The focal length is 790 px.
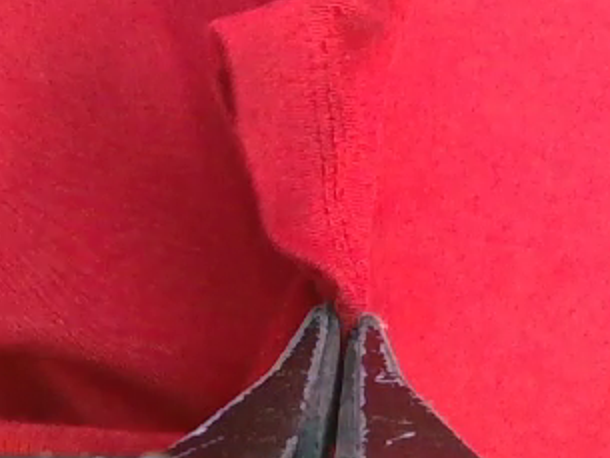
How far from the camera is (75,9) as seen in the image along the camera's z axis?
0.157m

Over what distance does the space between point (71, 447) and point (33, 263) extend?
0.037m

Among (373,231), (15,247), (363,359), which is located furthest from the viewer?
(373,231)

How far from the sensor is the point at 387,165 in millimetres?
180

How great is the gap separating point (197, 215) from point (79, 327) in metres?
0.033

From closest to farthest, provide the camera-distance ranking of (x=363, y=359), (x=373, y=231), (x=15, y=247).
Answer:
(x=363, y=359), (x=15, y=247), (x=373, y=231)

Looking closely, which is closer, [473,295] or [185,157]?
[185,157]

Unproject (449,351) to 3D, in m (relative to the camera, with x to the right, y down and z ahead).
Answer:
(0.036, 0.030, 0.191)

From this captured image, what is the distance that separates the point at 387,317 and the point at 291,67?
0.062 meters

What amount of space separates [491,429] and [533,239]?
5.0 cm

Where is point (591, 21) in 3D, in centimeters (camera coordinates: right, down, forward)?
(7.4, -5.4, 19.5)

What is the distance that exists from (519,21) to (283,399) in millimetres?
127

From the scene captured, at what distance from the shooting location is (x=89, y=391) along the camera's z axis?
0.546 ft

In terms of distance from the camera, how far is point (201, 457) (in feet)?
0.268

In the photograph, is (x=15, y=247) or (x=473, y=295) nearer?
(x=15, y=247)

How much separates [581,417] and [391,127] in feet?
0.317

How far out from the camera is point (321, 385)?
0.350 ft

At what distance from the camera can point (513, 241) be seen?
0.194 m

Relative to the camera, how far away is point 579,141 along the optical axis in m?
0.198

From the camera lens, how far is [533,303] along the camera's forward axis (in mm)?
198

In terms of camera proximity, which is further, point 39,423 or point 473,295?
point 473,295

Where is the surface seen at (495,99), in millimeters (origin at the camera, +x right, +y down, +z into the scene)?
(47, -32, 188)

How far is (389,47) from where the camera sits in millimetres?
177
